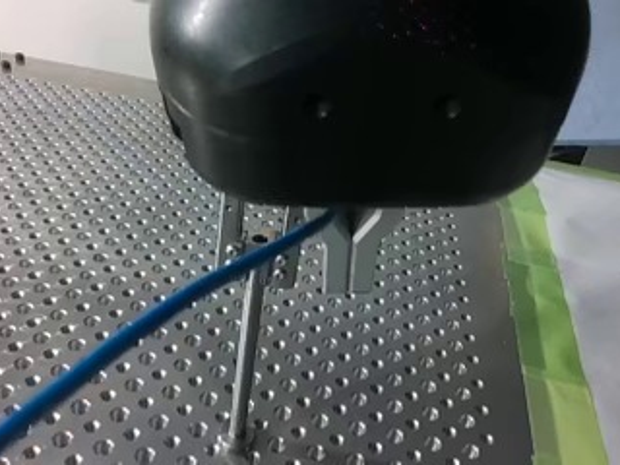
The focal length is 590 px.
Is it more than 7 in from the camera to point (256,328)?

Yes.

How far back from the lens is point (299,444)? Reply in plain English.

11.5 in from the camera.

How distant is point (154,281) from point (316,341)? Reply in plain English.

Just about 4.5 in.

